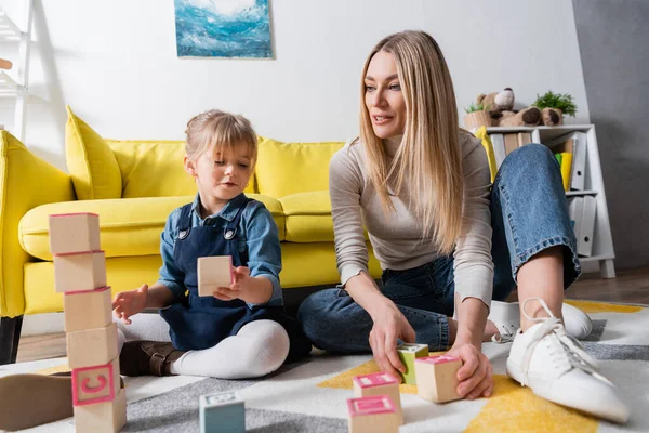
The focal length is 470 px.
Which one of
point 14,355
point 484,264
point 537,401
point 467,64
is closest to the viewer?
point 537,401

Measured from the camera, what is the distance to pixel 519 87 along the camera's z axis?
266 centimetres

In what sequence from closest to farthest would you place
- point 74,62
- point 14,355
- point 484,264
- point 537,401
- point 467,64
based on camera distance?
point 537,401
point 484,264
point 14,355
point 74,62
point 467,64

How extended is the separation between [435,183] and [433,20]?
2018mm

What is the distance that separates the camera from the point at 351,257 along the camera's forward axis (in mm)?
932

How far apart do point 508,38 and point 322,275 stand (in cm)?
200

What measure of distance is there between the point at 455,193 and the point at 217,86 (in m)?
1.72

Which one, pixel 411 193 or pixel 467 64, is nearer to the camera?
pixel 411 193

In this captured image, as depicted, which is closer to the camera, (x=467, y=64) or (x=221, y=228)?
(x=221, y=228)

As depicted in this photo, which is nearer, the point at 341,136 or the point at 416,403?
the point at 416,403

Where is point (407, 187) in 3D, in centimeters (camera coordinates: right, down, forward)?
(18, -6, 101)

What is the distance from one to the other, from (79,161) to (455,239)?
136cm

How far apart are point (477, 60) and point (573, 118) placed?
67 centimetres

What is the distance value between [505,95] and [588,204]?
68 centimetres

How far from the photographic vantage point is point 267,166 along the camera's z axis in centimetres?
203

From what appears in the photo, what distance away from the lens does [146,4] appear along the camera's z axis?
7.33ft

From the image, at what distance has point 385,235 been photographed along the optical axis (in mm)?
1058

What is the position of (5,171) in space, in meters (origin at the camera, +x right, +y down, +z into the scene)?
(-0.85, -0.12, 1.25)

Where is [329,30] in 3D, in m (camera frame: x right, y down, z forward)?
(0.03, -0.98, 2.46)

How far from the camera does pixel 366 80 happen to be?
98 centimetres

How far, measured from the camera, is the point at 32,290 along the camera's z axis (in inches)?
49.3

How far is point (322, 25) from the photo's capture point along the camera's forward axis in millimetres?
2449

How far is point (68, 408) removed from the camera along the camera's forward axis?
0.70 meters
